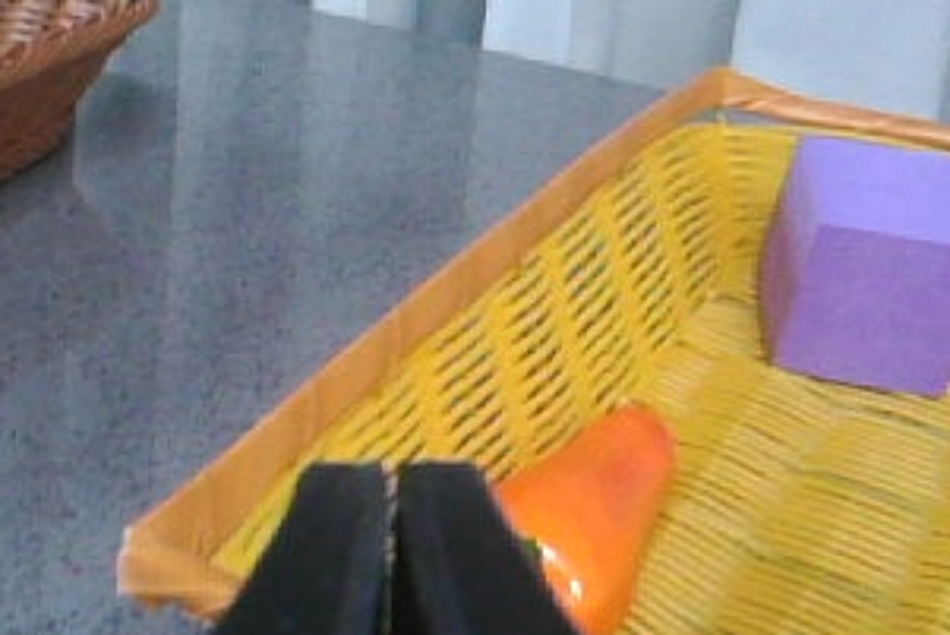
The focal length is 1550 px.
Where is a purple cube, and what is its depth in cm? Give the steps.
Location: (882, 257)
Opposite edges: (859, 384), (899, 147)
Apparent size = √((899 − 859)² + (384 − 147)²) = 240 px
Physical size ≈ 8.3 cm
Depth = focal length × physical size / apparent size = 1550 × 8.3 / 240 = 53.6 cm
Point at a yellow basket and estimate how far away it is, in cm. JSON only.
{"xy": [866, 551], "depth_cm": 43.7}
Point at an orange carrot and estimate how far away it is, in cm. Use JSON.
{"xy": [585, 497], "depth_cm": 38.4}
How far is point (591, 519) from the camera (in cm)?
37.5
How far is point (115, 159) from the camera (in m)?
0.65
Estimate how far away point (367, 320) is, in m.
0.54
